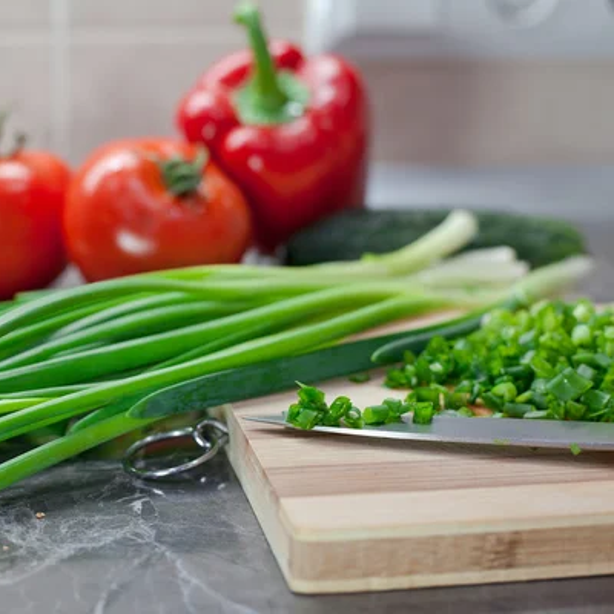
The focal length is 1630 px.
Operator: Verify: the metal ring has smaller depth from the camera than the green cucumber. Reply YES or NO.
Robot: YES
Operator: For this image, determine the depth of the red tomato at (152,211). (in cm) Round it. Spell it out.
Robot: sixty-six centimetres
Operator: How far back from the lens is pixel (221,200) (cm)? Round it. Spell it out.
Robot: sixty-seven centimetres
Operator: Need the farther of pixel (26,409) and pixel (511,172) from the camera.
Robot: pixel (511,172)
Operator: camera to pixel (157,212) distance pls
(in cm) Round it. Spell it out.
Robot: sixty-six centimetres
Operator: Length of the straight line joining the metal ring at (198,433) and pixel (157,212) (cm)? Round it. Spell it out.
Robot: fourteen centimetres
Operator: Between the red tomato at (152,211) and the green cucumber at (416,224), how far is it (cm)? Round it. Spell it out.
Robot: thirteen centimetres
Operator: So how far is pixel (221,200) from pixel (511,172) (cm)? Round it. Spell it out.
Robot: twenty-six centimetres
